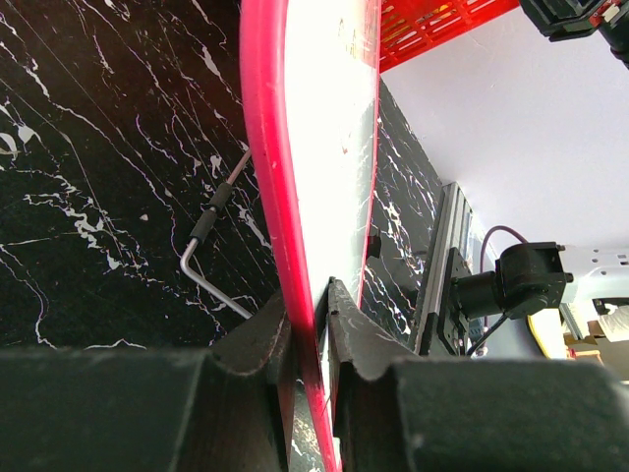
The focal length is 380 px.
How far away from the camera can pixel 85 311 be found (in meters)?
0.199

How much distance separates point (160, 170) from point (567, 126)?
691 millimetres

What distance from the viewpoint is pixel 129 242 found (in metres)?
0.229

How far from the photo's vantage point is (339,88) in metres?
0.137

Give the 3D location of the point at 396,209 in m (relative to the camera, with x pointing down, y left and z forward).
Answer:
(-0.041, -0.112, 0.535)

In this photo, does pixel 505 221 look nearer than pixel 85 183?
No

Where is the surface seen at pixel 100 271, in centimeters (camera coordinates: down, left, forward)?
(1.8, 12.0, 21.1)

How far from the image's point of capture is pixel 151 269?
23.5 cm

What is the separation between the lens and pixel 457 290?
554 millimetres

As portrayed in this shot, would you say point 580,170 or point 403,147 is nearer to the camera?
point 403,147

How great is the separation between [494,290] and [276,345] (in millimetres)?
514

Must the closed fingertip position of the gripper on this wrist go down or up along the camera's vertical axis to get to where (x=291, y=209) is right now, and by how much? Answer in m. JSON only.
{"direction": "up", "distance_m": 0.025}

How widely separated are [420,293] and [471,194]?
0.376 m

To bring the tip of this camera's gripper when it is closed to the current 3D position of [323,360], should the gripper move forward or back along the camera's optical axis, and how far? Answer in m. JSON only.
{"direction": "back", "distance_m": 0.029}

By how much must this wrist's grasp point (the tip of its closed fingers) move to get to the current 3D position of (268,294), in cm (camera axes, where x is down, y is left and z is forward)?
(2.4, 3.5, 15.3)

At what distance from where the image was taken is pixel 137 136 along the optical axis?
0.836 ft

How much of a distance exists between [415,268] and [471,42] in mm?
402

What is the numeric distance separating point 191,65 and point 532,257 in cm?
45.9

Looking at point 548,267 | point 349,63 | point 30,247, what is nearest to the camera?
point 349,63

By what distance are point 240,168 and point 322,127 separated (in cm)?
21.7

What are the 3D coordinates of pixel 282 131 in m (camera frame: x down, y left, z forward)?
(-0.019, 0.006, 0.066)

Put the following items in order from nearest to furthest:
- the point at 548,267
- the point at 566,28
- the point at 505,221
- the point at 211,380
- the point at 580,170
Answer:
the point at 211,380
the point at 566,28
the point at 548,267
the point at 580,170
the point at 505,221

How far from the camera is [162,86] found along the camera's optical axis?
285mm

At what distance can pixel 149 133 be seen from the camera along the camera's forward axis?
0.264 meters

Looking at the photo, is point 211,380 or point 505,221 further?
point 505,221

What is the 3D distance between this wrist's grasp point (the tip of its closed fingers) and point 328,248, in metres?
0.021

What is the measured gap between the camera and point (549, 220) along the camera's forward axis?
0.774 meters
